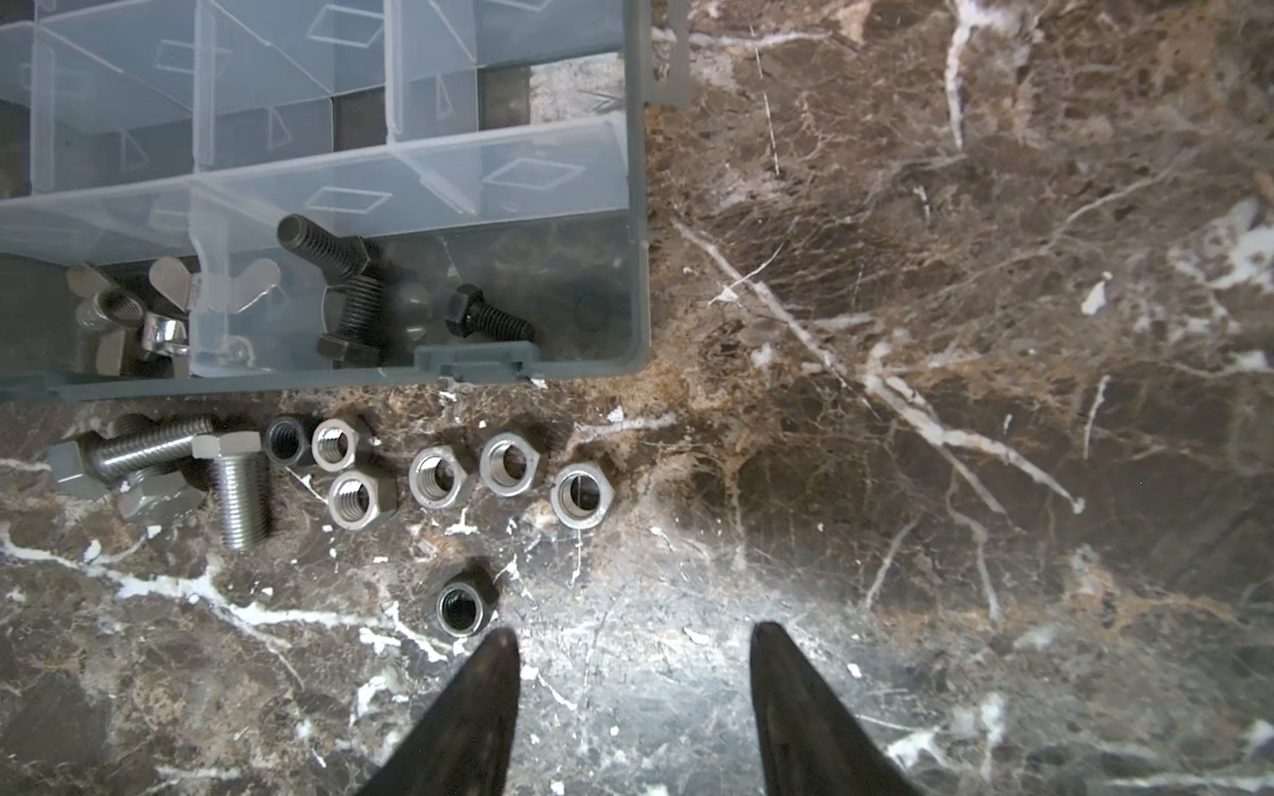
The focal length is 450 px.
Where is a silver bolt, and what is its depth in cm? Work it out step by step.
Location: (232, 452)
Endpoints: (224, 434), (243, 549)
Size in pixels = sqrt((243 - 224)^2 + (549 - 434)^2) = 117 px
Real size ≈ 4.8 cm
Depth = focal length * real size / size in pixels = 450 * 4.8 / 117 = 18.5 cm
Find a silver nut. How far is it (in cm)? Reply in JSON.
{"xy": [360, 493], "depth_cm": 20.0}
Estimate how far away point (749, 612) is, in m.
0.171
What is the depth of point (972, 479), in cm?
15.9
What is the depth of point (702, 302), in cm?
17.8
